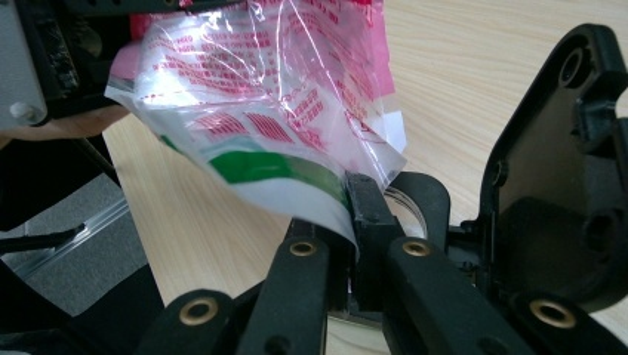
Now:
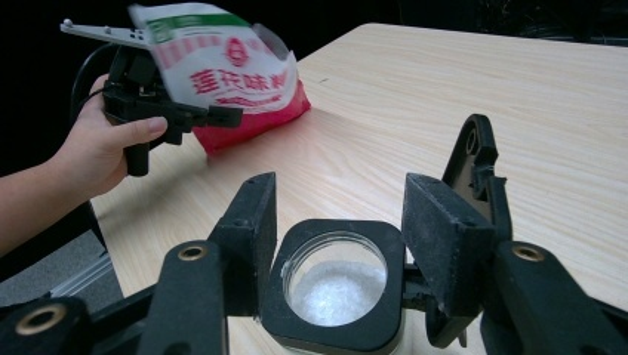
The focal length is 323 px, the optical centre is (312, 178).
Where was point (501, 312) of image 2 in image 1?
on the gripper
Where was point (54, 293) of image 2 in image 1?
[87, 225]
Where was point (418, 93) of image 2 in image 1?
[463, 22]
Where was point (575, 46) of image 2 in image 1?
out of view
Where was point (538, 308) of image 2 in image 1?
on the gripper
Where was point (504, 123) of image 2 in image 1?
hidden
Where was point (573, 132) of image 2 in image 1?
out of view
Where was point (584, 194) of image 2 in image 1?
out of view
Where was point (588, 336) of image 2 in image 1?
on the gripper
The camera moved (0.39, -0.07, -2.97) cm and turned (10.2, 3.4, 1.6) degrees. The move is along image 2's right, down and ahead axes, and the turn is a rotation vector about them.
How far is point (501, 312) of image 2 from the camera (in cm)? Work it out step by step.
Match in image 1: it moves with the camera, so can't triangulate
Depth ~ 6.7 cm
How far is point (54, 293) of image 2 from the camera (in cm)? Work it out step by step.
Match in image 1: (87, 225)
Lens distortion: small
Without the rotation = (87, 225) rotated by (-10.2, -3.4, -1.6) degrees = (48, 297)
Parallax in x = 48 - 54 = -6 px, too small to triangulate
Depth ~ 117.6 cm
